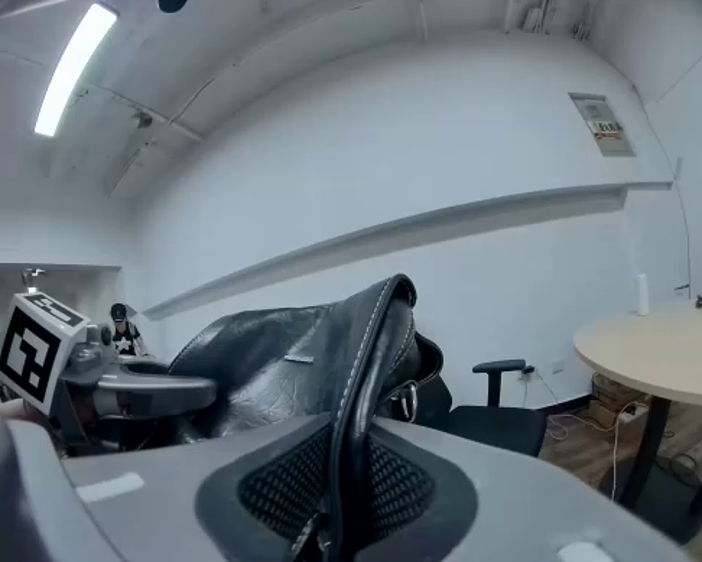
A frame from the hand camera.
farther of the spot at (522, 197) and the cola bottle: Not visible
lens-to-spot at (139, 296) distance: 2130 mm
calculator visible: No
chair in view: Yes
